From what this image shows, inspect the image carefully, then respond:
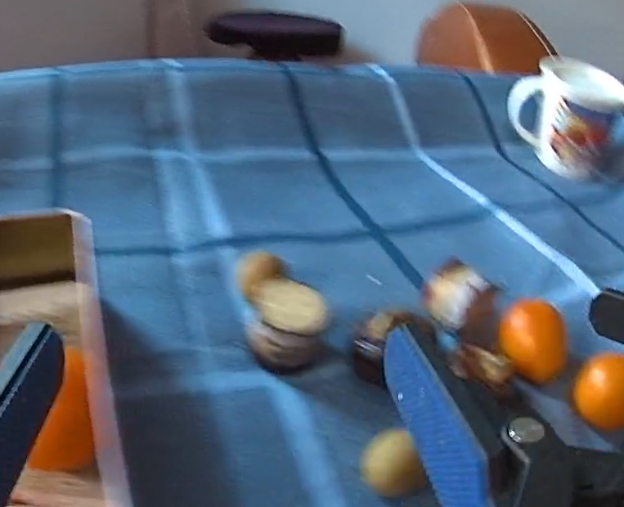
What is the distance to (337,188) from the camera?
1.239ft

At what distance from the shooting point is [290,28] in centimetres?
196.2

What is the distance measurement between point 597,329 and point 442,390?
11.8 centimetres

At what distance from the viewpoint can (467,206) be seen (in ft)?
1.23

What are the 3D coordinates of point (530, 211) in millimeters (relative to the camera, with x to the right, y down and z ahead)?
(181, -30, 383)

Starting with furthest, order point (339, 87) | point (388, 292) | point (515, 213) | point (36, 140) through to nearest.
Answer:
1. point (339, 87)
2. point (515, 213)
3. point (36, 140)
4. point (388, 292)

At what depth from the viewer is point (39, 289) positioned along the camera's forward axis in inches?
9.25

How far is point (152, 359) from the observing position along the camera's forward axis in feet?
0.71

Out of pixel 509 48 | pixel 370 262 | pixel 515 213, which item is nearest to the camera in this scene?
pixel 370 262

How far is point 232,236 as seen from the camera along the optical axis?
0.30 meters

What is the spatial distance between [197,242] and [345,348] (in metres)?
0.11

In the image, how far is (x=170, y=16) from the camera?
7.029 ft

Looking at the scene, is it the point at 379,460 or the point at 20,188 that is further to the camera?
the point at 20,188

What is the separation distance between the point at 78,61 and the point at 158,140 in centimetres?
165.2

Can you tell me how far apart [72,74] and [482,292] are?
1.183 ft

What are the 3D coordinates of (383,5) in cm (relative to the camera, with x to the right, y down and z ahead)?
(39.6, -121.7, 227.1)

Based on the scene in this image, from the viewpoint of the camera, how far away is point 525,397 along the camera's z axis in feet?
0.73

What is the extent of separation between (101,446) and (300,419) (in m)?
0.09

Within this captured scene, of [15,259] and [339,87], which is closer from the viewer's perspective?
[15,259]

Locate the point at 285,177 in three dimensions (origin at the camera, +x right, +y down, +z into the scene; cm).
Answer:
(-1.9, -5.7, 37.3)

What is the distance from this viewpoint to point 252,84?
418 mm

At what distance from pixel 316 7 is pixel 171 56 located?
0.78 metres

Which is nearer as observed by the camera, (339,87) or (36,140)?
(36,140)
